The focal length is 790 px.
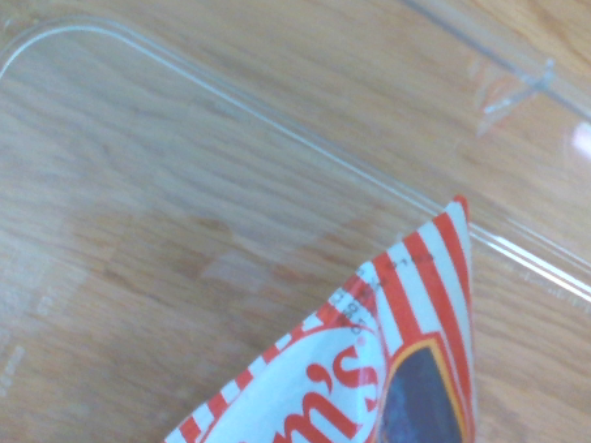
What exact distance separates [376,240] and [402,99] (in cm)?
3.9

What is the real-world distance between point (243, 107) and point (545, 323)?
10.6cm

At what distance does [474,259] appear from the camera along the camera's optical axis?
22.1cm

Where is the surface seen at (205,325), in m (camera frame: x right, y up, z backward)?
(-0.023, -0.026, -0.200)

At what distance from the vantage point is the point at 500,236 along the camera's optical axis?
22.3cm

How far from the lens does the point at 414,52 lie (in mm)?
214

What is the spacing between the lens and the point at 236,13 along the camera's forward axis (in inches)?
7.90

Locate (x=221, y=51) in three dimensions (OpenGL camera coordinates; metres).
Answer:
(-0.019, 0.043, -0.200)

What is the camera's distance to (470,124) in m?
0.219

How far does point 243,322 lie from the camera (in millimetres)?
203

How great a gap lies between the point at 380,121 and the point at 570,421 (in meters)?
0.103

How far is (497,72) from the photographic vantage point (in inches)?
8.71

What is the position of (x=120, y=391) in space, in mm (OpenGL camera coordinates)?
(-42, -41, -195)

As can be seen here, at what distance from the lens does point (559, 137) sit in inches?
8.94

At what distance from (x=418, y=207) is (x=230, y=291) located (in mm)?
56

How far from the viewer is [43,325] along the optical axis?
0.190 meters

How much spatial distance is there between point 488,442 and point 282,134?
0.103 meters
